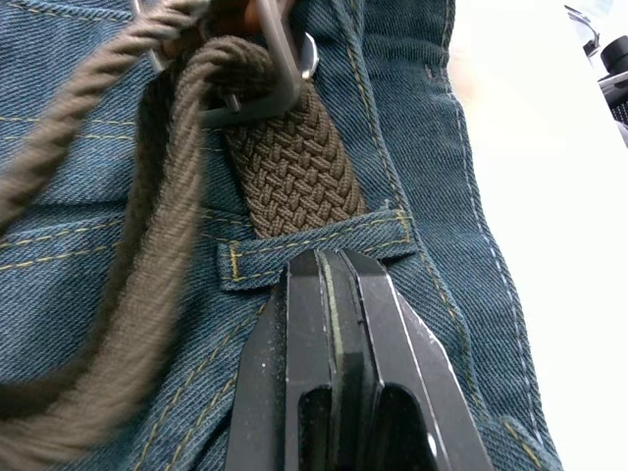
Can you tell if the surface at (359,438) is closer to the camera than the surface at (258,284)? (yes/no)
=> yes
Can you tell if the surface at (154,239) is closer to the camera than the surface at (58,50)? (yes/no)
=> yes
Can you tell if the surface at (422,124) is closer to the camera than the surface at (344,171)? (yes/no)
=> no
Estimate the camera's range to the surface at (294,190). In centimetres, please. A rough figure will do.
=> About 10 centimeters from the camera.
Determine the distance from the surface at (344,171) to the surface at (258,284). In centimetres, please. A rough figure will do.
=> Looks like 4 centimeters.
